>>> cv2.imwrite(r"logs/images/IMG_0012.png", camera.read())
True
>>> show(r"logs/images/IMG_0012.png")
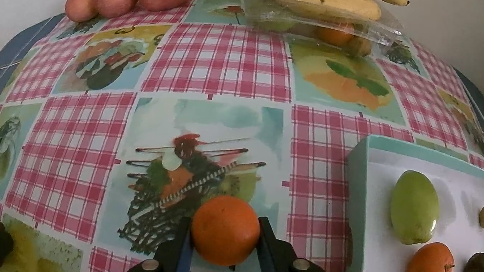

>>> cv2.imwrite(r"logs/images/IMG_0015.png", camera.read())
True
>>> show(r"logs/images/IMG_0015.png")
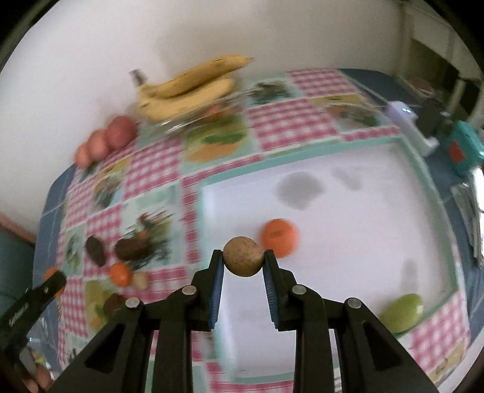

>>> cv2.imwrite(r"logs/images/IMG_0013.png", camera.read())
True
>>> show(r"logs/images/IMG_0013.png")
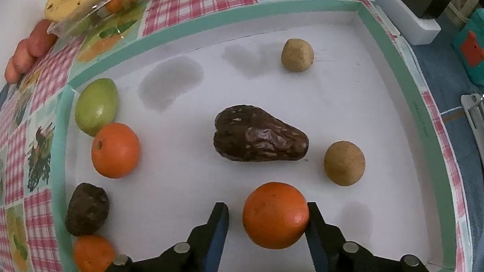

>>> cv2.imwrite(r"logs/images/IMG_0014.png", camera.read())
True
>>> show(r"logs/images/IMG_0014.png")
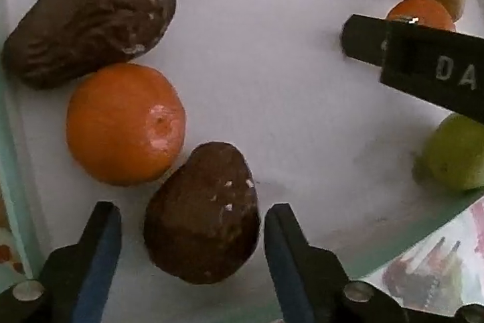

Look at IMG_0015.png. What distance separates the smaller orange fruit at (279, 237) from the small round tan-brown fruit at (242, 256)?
6.6 cm.

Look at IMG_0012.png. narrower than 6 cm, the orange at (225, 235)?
Yes.

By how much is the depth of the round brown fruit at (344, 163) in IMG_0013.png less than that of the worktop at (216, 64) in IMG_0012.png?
6.4 cm.

